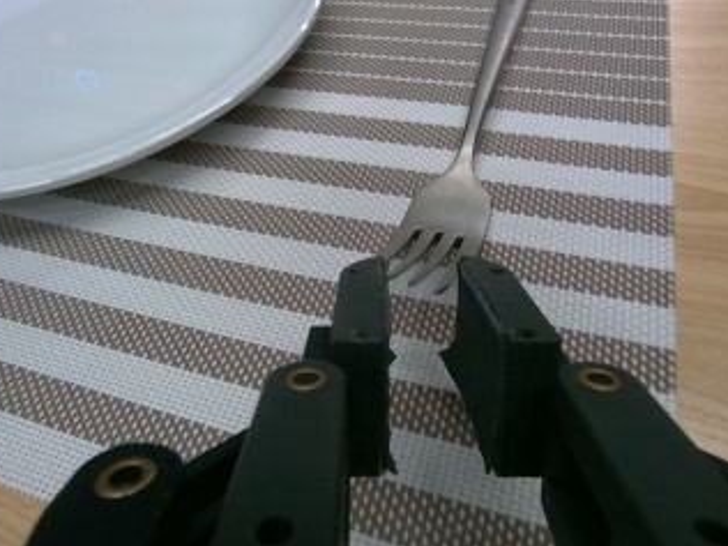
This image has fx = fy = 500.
- 3D distance between the placemat @ 123,316 and the plate @ 65,88: 0.12 m
- the fork @ 457,203/the plate @ 65,88 closer to camera: the fork
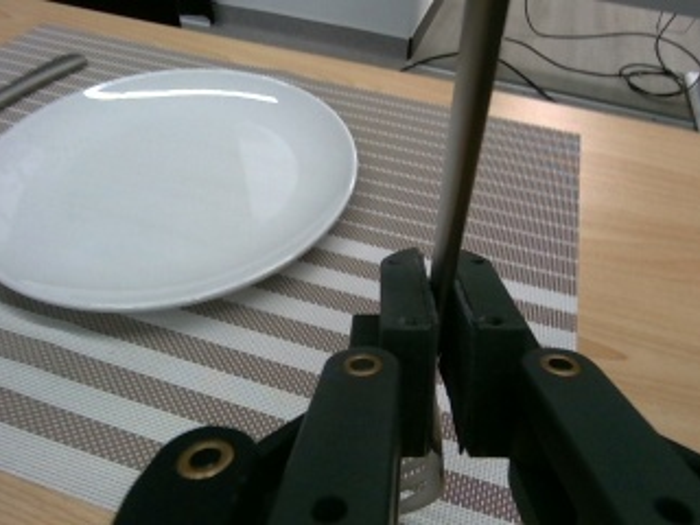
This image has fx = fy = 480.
- 3D distance between the white plate @ 149,184 and the striped placemat @ 541,219: 0.22 m
- pixel 506,53/the striped placemat @ 541,219 closer to camera: the striped placemat @ 541,219
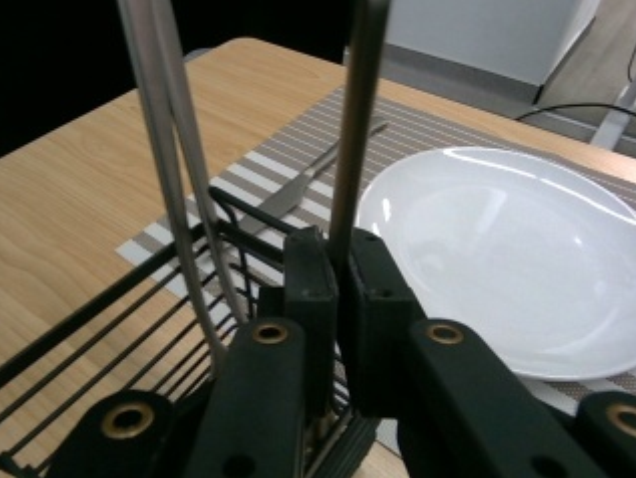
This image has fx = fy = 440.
- 3D distance between pixel 173,388 and pixel 137,235: 0.13 m
- pixel 478,41/pixel 127,155 closer to camera: pixel 127,155
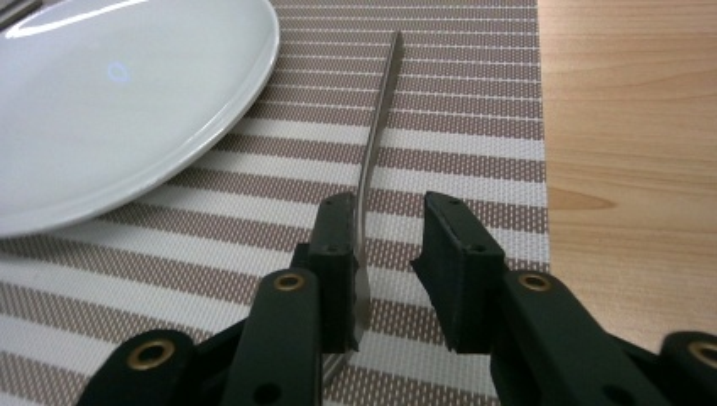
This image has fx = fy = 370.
- 3D distance between the slim metal utensil @ 377,109 and the white plate @ 109,93: 0.15 m
- the white plate @ 109,93/the slim metal utensil @ 377,109 closer to camera: the slim metal utensil
